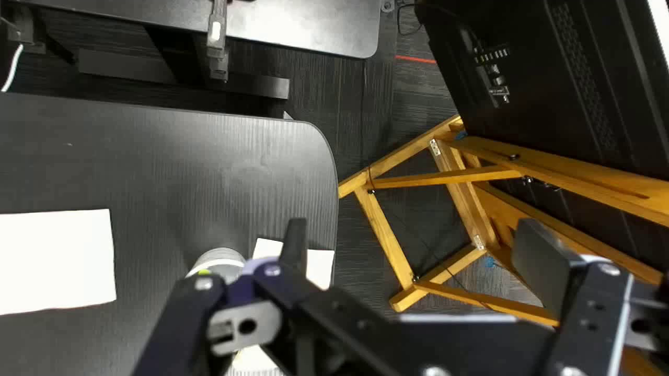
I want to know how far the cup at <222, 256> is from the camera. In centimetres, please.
Around 40.8cm

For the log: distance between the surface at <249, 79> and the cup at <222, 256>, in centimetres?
Around 97.3cm

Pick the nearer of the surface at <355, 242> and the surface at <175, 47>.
The surface at <175, 47>

